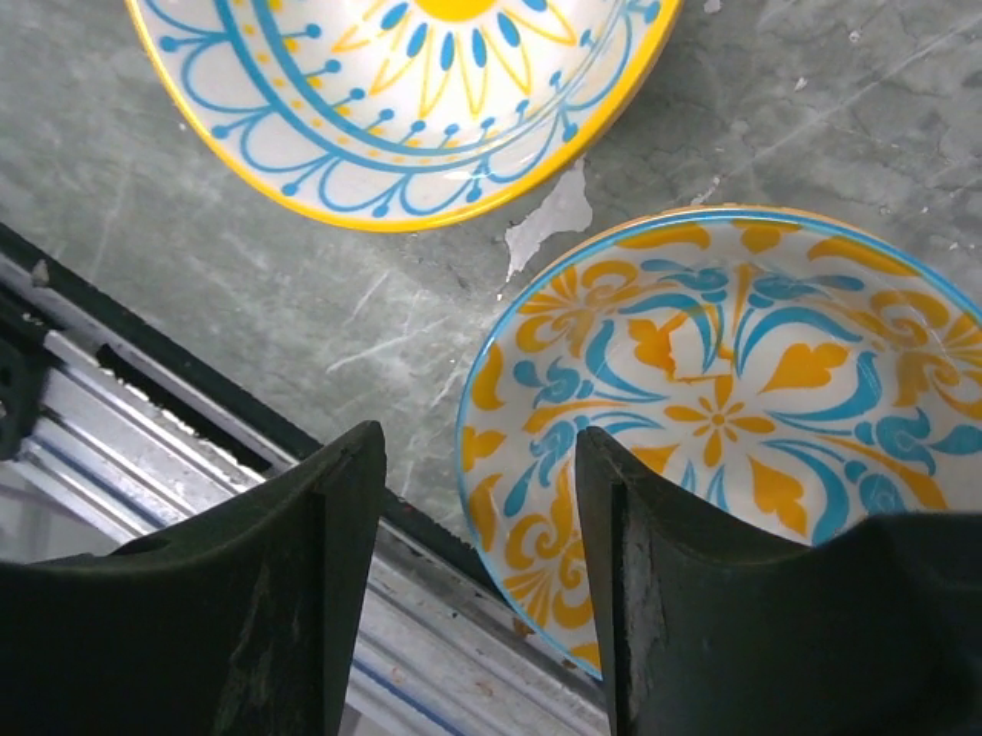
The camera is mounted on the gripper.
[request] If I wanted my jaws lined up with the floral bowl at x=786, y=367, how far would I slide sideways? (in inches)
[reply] 3.1in right
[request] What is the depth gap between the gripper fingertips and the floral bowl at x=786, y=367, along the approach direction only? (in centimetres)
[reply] Approx. 1.9cm
